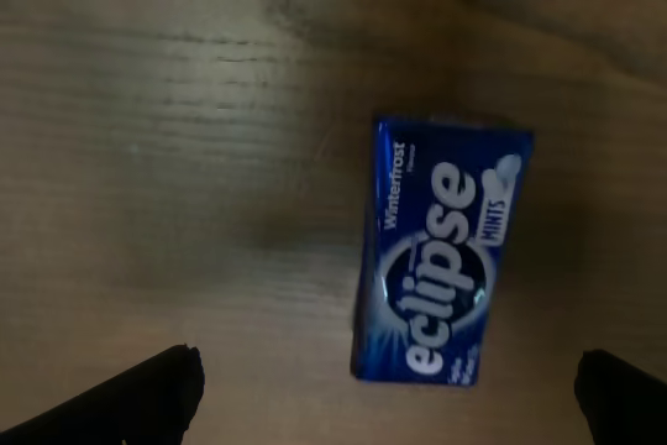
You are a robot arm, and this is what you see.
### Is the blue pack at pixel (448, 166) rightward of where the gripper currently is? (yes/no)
yes

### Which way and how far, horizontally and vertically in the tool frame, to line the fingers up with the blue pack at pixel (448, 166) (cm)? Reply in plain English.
The alignment correction needed for the blue pack at pixel (448, 166) in the end effector's frame is 1.2 centimeters to the right and 4.1 centimeters up.

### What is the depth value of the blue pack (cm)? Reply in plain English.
Measured from the camera, the blue pack is 9.5 centimeters away.

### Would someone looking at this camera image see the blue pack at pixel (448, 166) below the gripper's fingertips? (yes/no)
No.

